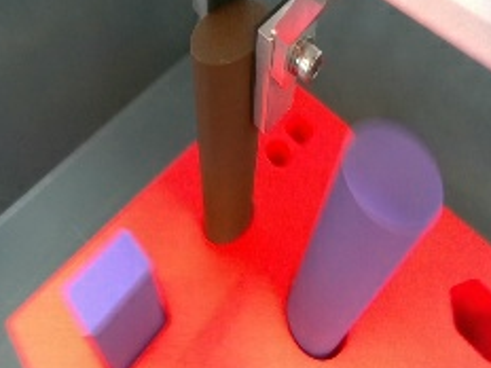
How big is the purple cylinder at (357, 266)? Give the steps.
Actual size ≈ 10.5 cm
Opposite edges: (320, 356), (412, 133)
Size in pixels = √((412 − 320)² + (356 − 133)²) = 241 px
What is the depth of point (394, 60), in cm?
26.6
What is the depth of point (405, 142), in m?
0.112
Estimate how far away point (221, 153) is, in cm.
14.7
